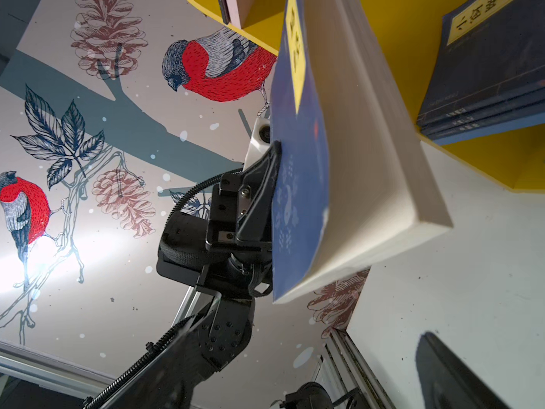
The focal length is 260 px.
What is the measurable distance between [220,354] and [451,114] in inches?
13.42

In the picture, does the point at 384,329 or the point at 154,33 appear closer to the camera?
the point at 384,329

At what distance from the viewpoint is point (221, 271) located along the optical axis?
31.9 centimetres

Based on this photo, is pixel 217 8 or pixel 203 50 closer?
pixel 217 8

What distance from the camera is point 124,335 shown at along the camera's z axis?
672 mm

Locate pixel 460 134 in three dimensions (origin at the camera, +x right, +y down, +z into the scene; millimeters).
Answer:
(203, -70, 252)

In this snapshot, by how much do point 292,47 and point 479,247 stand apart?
14.44 inches

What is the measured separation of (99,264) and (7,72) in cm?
44.4

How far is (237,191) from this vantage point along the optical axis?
0.831 ft

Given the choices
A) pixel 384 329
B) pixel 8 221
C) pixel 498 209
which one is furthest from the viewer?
pixel 8 221

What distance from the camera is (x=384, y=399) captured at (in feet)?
1.334

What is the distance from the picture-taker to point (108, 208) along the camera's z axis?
0.670 metres

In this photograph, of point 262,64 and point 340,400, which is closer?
point 340,400

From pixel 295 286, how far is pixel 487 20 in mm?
291

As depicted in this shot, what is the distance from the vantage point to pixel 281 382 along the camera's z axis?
684 mm

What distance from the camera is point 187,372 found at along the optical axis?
94mm

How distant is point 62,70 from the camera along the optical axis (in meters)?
0.661

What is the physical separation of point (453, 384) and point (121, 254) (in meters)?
0.727

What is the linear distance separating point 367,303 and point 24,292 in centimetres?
76.4

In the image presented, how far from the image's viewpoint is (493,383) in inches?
10.08

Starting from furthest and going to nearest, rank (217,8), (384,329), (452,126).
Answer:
(384,329)
(217,8)
(452,126)

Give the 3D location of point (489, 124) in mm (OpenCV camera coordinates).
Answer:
(201, -69, 212)

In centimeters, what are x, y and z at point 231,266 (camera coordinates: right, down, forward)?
(-4.3, 6.5, 30.5)
